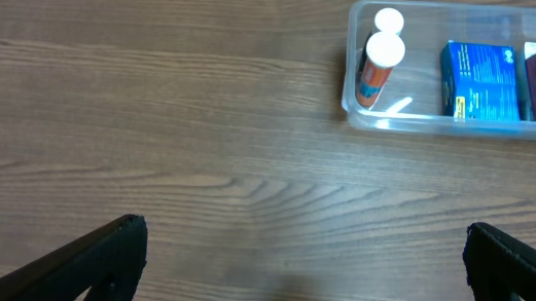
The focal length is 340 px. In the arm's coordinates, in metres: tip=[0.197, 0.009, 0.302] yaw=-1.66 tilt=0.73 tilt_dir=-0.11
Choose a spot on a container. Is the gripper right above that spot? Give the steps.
Container: at (421, 35)
Where the gripper would land: (299, 217)
Gap right in the image ≈ 0.149 m
Gap up in the image ≈ 0.217 m
Image right, in the arm's axes = (cos(yaw), sin(yaw)) = (cos(-1.66), sin(-1.66)) = (-0.089, -0.996)
Image up, in the arm's axes = (-sin(yaw), cos(yaw)) = (0.996, -0.089)
Move = gap right × image right + gap up × image up = 0.149 × (-0.089, -0.996) + 0.217 × (0.996, -0.089) = (0.203, -0.168) m
New position = tip + move = (0.197, 0.009) + (0.203, -0.168) = (0.400, -0.159) m
Length of the move = √(0.203² + (-0.168)²) = 0.264 m
Lined up (within 0.02 m)? 0.264 ≥ 0.02, so no
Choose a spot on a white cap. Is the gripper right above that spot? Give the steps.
White cap: at (384, 48)
Where the gripper would land: (299, 217)
Gap right in the image ≈ 0.074 m
Gap up in the image ≈ 0.147 m
Image right, in the arm's axes = (cos(yaw), sin(yaw)) = (cos(-1.66), sin(-1.66)) = (-0.089, -0.996)
Image up, in the arm's axes = (-sin(yaw), cos(yaw)) = (0.996, -0.089)
Move = gap right × image right + gap up × image up = 0.074 × (-0.089, -0.996) + 0.147 × (0.996, -0.089) = (0.140, -0.087) m
New position = tip + move = (0.197, 0.009) + (0.140, -0.087) = (0.337, -0.078) m
Length of the move = √(0.140² + (-0.087)²) = 0.165 m
Lined up (within 0.02 m)? 0.165 ≥ 0.02, so no
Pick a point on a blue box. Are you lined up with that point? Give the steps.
Blue box: at (478, 68)
Where the gripper would land: (299, 217)
Gap right in the image ≈ 0.217 m
Gap up in the image ≈ 0.175 m
Image right, in the arm's axes = (cos(yaw), sin(yaw)) = (cos(-1.66), sin(-1.66)) = (-0.089, -0.996)
Image up, in the arm's axes = (-sin(yaw), cos(yaw)) = (0.996, -0.089)
Move = gap right × image right + gap up × image up = 0.217 × (-0.089, -0.996) + 0.175 × (0.996, -0.089) = (0.155, -0.232) m
New position = tip + move = (0.197, 0.009) + (0.155, -0.232) = (0.352, -0.223) m
Length of the move = √(0.155² + (-0.232)²) = 0.279 m
Lined up (within 0.02 m)? 0.279 ≥ 0.02, so no
